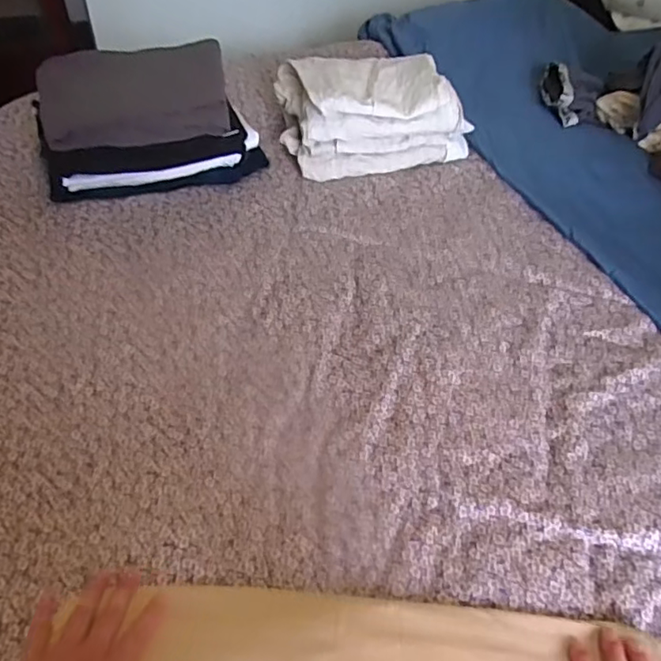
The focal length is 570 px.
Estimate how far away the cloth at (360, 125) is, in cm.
94.0
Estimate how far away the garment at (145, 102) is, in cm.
78.4
